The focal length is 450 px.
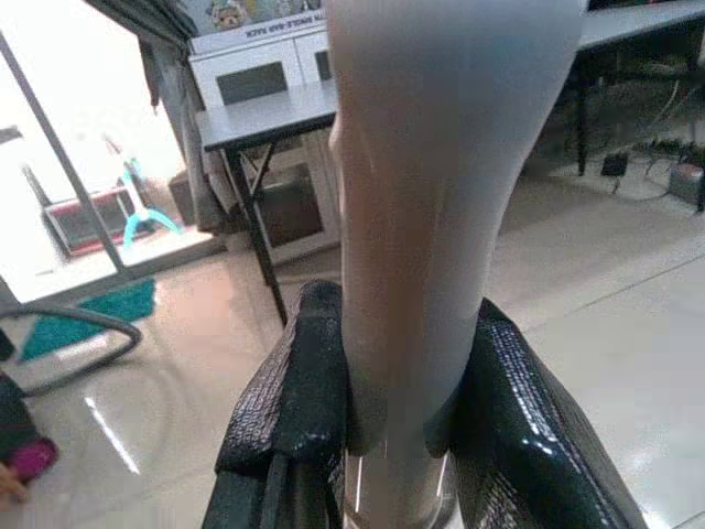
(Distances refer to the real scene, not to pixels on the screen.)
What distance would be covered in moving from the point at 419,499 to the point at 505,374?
39 millimetres

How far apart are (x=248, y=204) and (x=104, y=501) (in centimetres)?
68.8

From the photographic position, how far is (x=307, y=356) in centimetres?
6.2

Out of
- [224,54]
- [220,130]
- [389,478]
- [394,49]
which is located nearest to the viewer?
[394,49]

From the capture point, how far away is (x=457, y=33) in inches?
1.97

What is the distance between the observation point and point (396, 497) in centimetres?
8.3

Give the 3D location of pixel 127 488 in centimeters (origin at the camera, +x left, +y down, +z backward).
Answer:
(48.6, 47.2, -94.0)

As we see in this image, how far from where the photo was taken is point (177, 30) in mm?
1427

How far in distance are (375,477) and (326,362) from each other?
30 mm

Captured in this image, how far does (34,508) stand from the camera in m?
0.94

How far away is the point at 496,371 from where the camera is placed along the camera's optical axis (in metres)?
0.06

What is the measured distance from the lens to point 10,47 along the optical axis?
1.37m

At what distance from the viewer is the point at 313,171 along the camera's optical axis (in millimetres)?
1479

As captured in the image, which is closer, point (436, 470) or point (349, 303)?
point (349, 303)

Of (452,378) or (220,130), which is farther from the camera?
(220,130)

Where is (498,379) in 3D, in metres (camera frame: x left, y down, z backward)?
(-0.020, 0.016, -0.063)
